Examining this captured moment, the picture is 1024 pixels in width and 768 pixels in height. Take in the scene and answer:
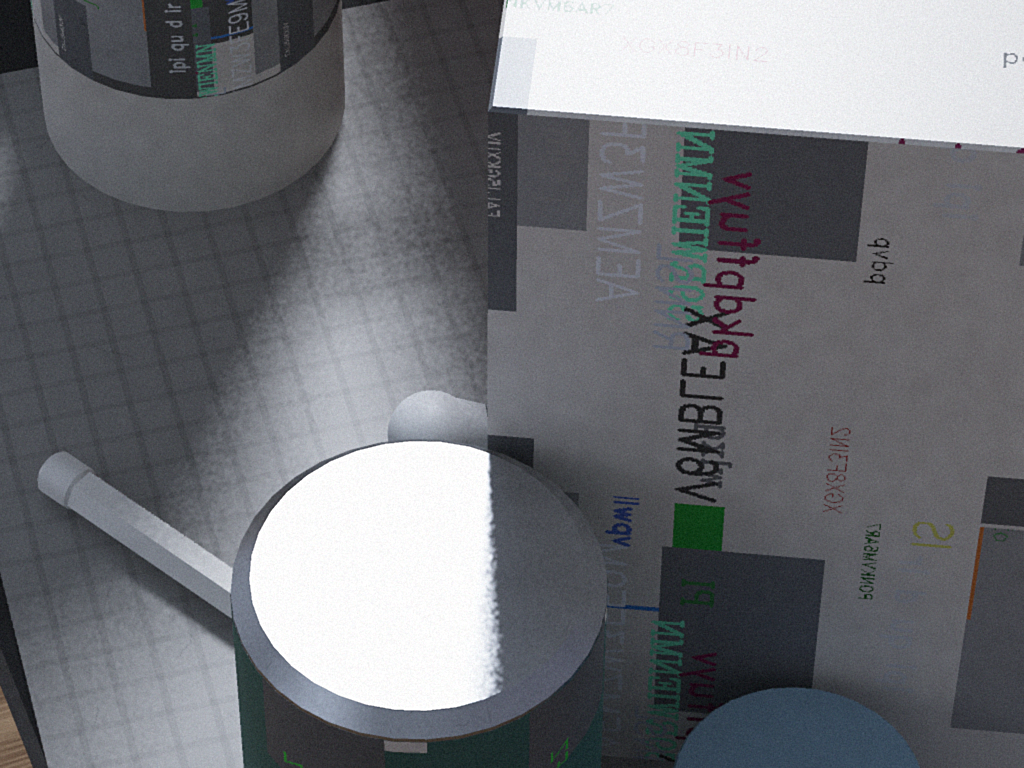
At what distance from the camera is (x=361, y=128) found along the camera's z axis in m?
1.036

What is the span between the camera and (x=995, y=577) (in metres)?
0.850

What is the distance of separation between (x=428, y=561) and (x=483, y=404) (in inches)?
6.01

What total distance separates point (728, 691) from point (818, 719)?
2.5 cm

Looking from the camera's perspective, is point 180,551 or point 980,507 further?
point 180,551

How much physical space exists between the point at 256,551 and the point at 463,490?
0.043 m

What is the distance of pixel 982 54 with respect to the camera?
0.769 meters

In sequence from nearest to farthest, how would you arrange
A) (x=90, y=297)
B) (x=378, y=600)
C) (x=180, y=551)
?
(x=378, y=600), (x=180, y=551), (x=90, y=297)

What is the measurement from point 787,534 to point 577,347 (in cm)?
6.9

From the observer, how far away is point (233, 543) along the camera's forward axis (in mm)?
952

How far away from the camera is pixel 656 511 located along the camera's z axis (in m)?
0.845

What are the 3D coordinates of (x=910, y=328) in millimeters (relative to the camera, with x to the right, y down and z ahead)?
(77, -11, 794)

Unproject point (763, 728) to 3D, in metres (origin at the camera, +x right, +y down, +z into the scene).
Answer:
(0.053, 0.073, 0.871)

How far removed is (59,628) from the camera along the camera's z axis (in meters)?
0.936

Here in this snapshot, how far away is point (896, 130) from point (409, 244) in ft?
0.895

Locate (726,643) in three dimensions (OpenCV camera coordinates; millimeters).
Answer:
(46, 55, 877)

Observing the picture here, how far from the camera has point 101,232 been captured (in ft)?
3.325

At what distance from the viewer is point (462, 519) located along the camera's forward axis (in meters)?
0.817

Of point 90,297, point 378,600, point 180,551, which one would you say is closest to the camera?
point 378,600

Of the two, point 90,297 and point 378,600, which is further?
point 90,297

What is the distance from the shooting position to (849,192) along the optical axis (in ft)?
2.514

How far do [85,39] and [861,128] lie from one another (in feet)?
0.923
